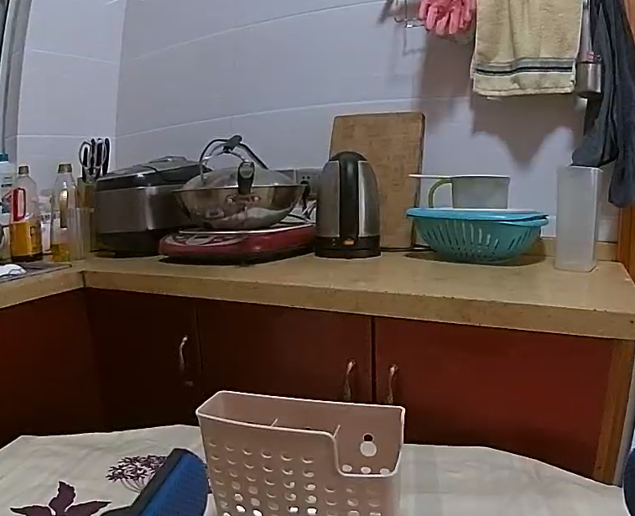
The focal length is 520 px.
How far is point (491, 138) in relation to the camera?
47.63 inches

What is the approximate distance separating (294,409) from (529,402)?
0.399 meters

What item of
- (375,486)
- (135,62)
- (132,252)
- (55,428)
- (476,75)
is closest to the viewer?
(375,486)

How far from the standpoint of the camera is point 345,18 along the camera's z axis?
53.69 inches

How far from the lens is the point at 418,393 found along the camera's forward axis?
77.0 cm

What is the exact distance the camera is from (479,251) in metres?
1.008

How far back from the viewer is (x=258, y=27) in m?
1.501

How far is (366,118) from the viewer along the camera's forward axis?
1.343m

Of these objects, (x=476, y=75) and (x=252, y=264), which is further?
(x=476, y=75)

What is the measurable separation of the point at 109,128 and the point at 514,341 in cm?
168.9

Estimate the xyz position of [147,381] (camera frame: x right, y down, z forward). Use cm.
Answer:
(-38.2, 25.9, 106.9)

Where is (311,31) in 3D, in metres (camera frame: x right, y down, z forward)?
(-0.039, -0.666, 1.417)

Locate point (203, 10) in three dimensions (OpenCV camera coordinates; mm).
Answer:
(-422, -850, 1605)

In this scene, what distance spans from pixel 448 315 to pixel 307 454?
0.367 metres

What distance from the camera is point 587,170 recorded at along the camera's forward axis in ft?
2.911

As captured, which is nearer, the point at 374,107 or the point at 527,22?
the point at 527,22

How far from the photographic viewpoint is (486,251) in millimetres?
1003

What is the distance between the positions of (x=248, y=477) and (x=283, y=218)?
2.691 feet

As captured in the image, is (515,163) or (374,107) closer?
(515,163)

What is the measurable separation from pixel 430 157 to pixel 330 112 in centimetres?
32.0

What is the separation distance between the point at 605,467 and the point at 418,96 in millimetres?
998

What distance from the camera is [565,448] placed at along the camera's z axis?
668mm

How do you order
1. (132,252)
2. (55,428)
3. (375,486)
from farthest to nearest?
(132,252) → (55,428) → (375,486)
